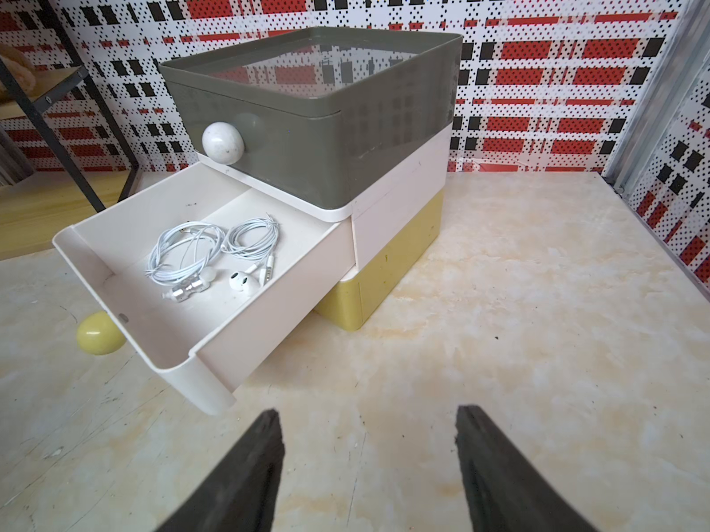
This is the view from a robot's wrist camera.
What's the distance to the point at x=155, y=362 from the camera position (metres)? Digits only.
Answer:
0.169
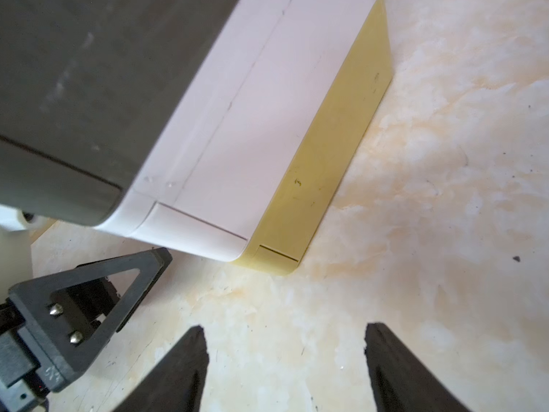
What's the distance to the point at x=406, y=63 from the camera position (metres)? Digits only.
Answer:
0.210
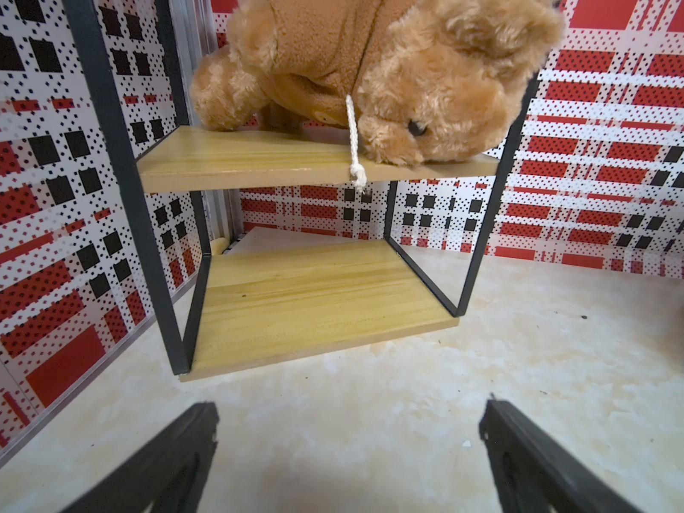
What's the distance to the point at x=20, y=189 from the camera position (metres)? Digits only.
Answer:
0.244
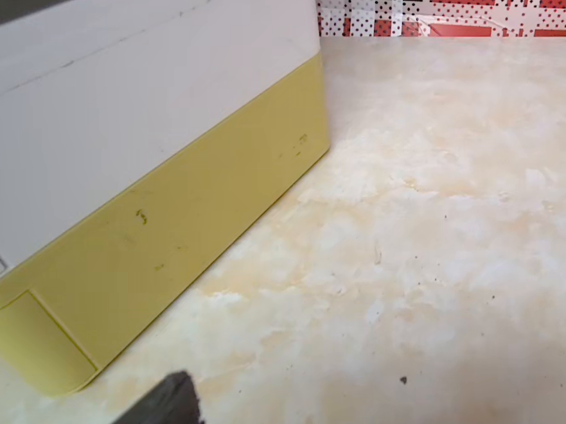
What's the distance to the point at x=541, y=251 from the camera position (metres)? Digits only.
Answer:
0.226
